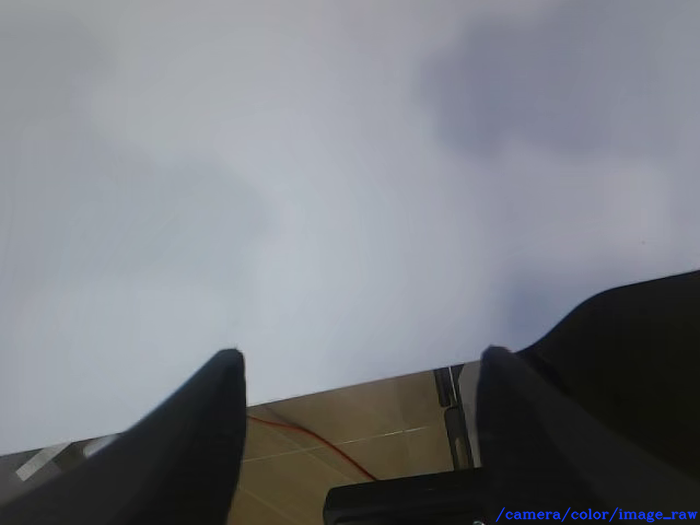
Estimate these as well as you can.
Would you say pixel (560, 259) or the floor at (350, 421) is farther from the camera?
the floor at (350, 421)
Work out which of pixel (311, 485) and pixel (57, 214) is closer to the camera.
pixel (57, 214)
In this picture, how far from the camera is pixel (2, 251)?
31.6 centimetres
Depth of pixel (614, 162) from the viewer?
27.8 centimetres
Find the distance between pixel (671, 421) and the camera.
27.8 centimetres
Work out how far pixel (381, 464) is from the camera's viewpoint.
119.9 centimetres
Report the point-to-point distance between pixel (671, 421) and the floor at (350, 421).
98.0 centimetres
